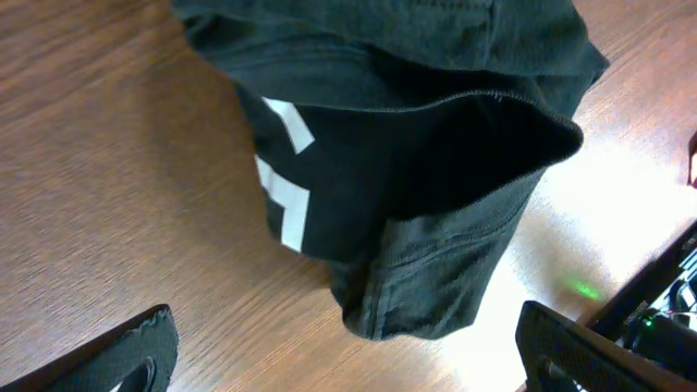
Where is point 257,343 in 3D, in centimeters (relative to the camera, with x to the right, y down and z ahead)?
(-5.9, 9.4, 22.6)

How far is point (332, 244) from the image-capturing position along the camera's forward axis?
0.570 feet

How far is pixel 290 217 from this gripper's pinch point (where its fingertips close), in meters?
0.082

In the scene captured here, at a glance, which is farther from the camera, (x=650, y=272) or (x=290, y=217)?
(x=650, y=272)

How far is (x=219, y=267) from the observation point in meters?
0.199

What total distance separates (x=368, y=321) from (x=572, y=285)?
330 mm

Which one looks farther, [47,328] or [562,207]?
[562,207]

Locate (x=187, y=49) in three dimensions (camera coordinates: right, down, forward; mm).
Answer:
(-73, -67, 159)

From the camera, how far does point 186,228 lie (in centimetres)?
18.4

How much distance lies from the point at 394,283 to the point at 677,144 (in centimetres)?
44.5

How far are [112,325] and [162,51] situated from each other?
0.140 meters

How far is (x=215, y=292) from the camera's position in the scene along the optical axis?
20.2cm

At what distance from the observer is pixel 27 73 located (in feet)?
0.452

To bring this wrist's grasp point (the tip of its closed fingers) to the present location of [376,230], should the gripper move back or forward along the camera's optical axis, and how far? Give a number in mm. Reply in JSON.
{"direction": "forward", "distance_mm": 75}

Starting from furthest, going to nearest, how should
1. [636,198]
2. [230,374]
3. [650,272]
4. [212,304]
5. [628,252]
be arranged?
[650,272]
[628,252]
[636,198]
[230,374]
[212,304]

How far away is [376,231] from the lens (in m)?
0.171

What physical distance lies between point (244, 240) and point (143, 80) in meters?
0.094

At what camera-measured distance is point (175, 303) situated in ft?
0.635

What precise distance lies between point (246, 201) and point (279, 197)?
0.119ft

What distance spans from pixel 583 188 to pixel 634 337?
0.243 metres

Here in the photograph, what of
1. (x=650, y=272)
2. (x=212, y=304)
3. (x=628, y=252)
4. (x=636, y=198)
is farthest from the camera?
(x=650, y=272)

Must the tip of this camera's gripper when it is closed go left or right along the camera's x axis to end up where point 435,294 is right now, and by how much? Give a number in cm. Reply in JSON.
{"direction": "right", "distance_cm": 4.0}

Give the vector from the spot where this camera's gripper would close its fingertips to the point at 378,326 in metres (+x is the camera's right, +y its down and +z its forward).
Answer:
(0.015, 0.028, 0.073)

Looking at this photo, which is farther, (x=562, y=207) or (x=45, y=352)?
(x=562, y=207)

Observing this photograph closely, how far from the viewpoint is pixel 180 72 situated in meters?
0.161

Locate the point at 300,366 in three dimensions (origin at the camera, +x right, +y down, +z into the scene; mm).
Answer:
(-35, 120, 249)

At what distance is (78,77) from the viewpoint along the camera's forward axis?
145 millimetres
